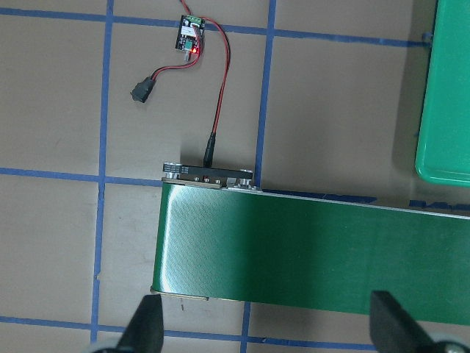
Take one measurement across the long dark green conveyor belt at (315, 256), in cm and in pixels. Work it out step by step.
True size ≈ 14.6 cm
Endpoints: (310, 307), (322, 200)
Size in the image = √((322 − 310)² + (307 − 200)²) = 108 px
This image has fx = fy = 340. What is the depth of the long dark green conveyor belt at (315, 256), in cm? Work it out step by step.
Depth = focal length × true size / size in the image = 340 × 14.6 / 108 = 46.0 cm
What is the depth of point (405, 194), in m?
0.528
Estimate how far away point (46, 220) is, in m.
0.531
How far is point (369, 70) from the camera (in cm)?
51.2
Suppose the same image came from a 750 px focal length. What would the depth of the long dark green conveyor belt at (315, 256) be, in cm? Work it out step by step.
Depth = focal length × true size / size in the image = 750 × 14.6 / 108 = 101.4 cm
